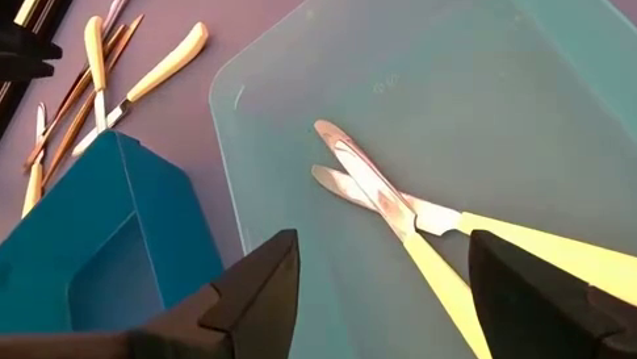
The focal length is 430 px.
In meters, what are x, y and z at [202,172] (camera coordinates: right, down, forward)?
(-0.092, -0.005, 0.351)

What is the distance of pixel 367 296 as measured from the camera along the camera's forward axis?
240mm

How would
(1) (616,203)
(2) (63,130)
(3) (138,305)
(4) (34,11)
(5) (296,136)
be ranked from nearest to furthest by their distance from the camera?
1. (1) (616,203)
2. (5) (296,136)
3. (3) (138,305)
4. (2) (63,130)
5. (4) (34,11)

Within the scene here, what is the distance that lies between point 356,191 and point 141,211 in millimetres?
133

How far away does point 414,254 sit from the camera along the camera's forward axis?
22.7cm

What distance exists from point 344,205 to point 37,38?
35.4 cm

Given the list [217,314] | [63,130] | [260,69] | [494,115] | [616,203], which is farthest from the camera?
[63,130]

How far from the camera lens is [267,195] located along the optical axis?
10.28 inches

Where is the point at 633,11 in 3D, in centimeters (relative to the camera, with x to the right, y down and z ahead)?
(15.9, -8.5, 20.5)

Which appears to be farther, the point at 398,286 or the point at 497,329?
the point at 398,286

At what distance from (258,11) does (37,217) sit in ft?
0.81

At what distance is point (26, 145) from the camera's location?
1.851ft

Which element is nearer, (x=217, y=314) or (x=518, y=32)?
(x=217, y=314)

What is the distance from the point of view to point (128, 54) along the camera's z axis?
1.593 ft

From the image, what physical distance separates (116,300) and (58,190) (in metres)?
0.10

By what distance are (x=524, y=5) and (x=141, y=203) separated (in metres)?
0.26

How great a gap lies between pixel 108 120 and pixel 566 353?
47.3 cm

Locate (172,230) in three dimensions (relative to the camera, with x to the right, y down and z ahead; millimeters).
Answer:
(-94, 33, 284)

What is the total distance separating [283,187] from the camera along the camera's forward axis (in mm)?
287

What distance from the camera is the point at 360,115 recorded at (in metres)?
0.28

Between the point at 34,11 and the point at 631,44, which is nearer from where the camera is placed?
the point at 631,44

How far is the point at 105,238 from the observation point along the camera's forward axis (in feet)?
1.28

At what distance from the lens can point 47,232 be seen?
0.36 metres
